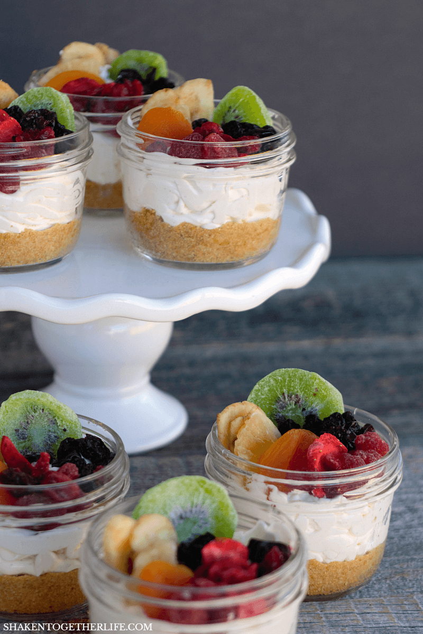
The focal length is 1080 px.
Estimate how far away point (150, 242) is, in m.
0.506
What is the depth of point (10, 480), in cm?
42.9
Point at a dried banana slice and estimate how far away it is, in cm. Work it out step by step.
Location: (246, 430)
Edges: (221, 411), (268, 447)
Span in pixels = sqrt((268 - 221)^2 + (447 - 411)^2) = 59 px
Real span: about 2.5 cm
Depth = focal length * real span / span in pixels = 1080 * 2.5 / 59 = 45.8 cm
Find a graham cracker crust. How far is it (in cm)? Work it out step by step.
Location: (200, 238)
Edges: (131, 234), (273, 242)
Span in pixels = sqrt((273 - 131)^2 + (242 - 234)^2) = 142 px
Real span: about 6.6 cm
Depth = focal length * real span / span in pixels = 1080 * 6.6 / 142 = 50.2 cm
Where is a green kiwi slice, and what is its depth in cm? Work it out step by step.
Location: (191, 506)
Edges: (143, 495), (236, 517)
Span in pixels = sqrt((236 - 143)^2 + (517 - 495)^2) = 96 px
Real span: about 3.6 cm
Depth = focal length * real span / span in pixels = 1080 * 3.6 / 96 = 40.5 cm
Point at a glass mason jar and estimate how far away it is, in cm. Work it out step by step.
Location: (327, 515)
Edges: (207, 443), (384, 540)
Span in pixels = sqrt((384 - 207)^2 + (540 - 443)^2) = 202 px
Real span: about 8.4 cm
Depth = focal length * real span / span in pixels = 1080 * 8.4 / 202 = 44.9 cm
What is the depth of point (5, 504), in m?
0.425
